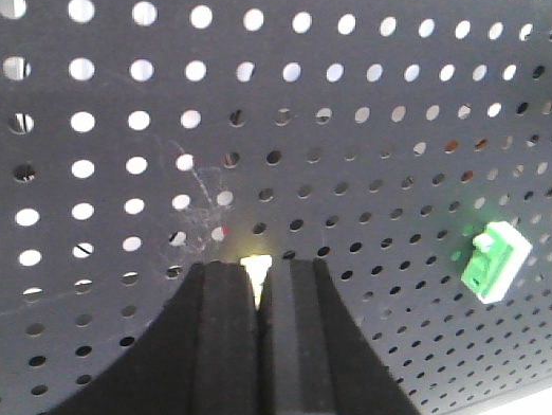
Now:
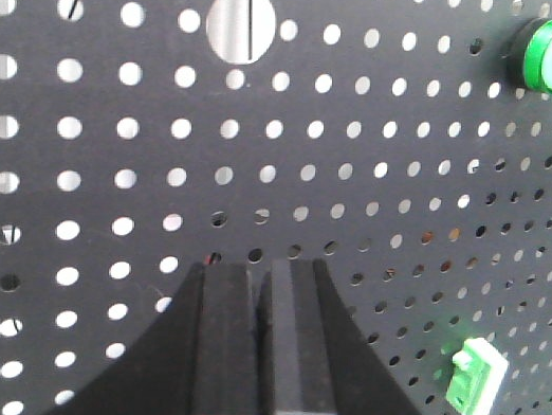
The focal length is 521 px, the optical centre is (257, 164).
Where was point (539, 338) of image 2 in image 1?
out of view
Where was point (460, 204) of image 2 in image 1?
[503, 78]
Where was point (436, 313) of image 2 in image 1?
[461, 195]
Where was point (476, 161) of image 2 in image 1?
[527, 29]
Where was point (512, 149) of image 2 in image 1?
out of view
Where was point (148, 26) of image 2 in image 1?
out of view
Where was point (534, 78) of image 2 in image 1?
out of view
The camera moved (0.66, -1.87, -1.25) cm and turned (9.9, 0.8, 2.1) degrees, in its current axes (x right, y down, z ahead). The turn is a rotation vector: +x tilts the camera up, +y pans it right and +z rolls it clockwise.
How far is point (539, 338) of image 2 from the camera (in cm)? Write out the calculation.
Same point in image 1: out of view, so can't triangulate
Depth by eye: about 29.1 cm
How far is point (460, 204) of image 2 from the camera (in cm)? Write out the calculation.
Same point in image 1: (503, 78)
Lens distortion: small
Corrected for the turn = (503, 78) rotated by (-9.9, -0.8, -2.1) degrees = (489, 160)
Disparity in y = 160 - 204 = -44 px
Pixels from centre = 160 - 164 = -4 px
Depth = (focal length * move down - pixels from centre * move ahead) / disparity = (521 * (-1.87) - (-4) * (-1.25)) / (-44) = (-974.27 - 5) / (-44) = -979.27 / (-44) = 22.3 cm
